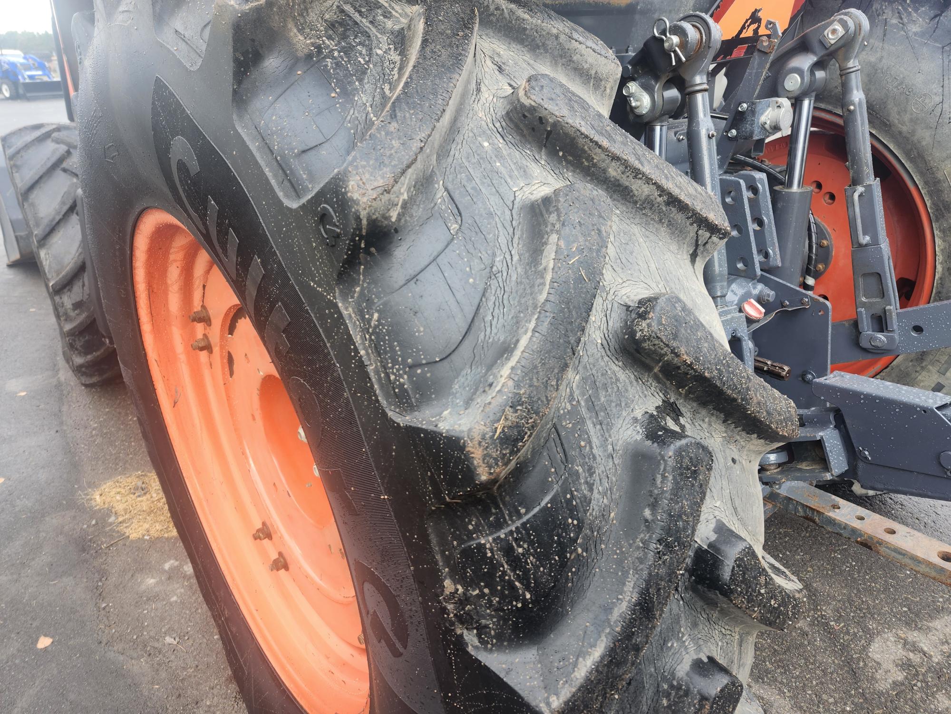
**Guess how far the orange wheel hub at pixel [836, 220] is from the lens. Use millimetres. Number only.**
2256

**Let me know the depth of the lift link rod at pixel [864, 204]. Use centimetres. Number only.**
187.0

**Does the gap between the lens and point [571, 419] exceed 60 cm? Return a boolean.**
True

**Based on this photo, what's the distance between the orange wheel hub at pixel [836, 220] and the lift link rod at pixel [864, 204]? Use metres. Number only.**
0.400

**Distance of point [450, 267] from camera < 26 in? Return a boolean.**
False

